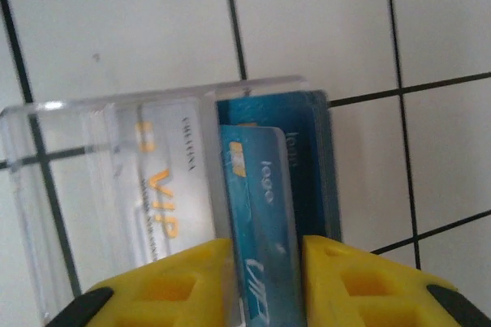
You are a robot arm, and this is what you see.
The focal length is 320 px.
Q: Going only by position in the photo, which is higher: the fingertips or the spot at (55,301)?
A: The fingertips.
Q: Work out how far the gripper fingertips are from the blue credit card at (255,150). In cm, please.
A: ~3 cm.
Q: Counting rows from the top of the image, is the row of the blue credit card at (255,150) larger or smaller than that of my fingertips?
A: Smaller.
